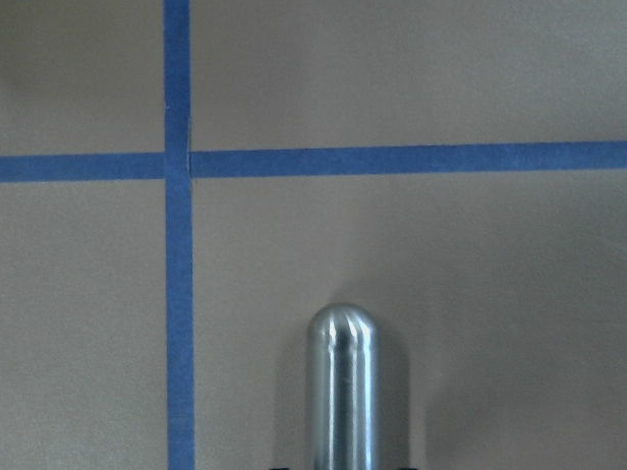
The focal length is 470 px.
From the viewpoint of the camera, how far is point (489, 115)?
0.547ft

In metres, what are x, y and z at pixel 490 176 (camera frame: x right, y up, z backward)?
(0.062, 0.020, -0.166)

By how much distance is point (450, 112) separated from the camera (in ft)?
0.55

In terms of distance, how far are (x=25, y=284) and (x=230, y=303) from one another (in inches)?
3.01

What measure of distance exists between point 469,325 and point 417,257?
30 millimetres

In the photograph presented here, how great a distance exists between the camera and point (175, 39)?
0.17 metres

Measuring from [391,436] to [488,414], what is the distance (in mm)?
35

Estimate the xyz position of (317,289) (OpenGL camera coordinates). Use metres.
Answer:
(0.001, -0.019, -0.168)

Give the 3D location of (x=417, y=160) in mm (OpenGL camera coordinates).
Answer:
(37, 26, -167)

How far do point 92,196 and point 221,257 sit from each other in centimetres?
5.3

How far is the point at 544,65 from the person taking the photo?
0.17 metres

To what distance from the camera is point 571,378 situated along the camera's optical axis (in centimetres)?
16.3

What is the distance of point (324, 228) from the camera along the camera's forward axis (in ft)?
0.55

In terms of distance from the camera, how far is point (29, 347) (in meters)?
0.17

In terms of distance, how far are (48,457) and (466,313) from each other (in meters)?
0.16

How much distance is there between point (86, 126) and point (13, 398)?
10.4 cm

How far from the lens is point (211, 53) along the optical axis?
0.17m

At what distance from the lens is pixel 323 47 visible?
170 millimetres
